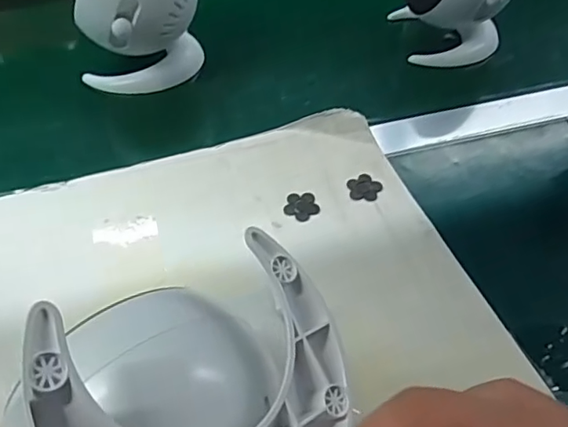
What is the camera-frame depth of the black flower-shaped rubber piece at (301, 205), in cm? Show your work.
Opposite edges: (283, 208), (320, 208)
Actual span parallel to the image plane ≈ 2.8 cm
Apparent span = 320 − 283 = 37 px
Focal length ≈ 560 px
Distance = focal length × actual span ÷ apparent span = 560 × 2.8 ÷ 37 = 42.4 cm
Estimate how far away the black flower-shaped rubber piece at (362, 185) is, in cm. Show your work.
Opposite edges: (347, 187), (383, 187)
Actual span parallel to the image plane ≈ 2.8 cm
Apparent span = 383 − 347 = 36 px
Distance = focal length × actual span ÷ apparent span = 560 × 2.8 ÷ 36 = 43.6 cm
